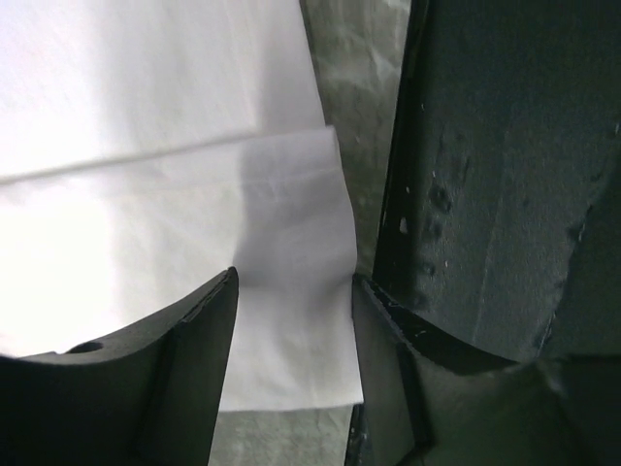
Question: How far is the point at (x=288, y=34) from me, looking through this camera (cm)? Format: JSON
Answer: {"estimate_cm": 12}

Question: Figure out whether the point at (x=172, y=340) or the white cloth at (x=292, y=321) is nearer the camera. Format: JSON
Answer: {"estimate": "point at (x=172, y=340)"}

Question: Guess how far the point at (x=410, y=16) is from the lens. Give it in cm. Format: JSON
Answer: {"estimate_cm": 12}

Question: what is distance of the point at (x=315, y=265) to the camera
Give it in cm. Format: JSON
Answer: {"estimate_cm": 15}

